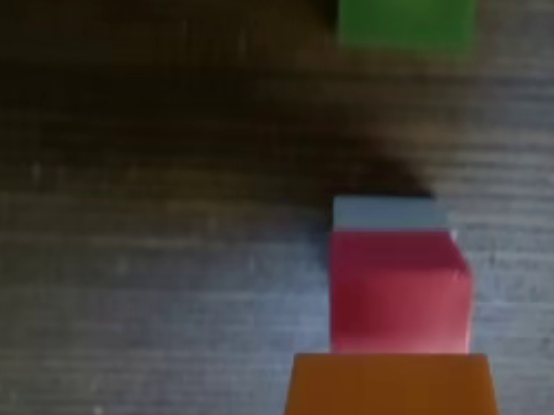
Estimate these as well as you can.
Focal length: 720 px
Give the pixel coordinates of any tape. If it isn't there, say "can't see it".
can't see it
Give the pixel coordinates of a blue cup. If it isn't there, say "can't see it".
can't see it
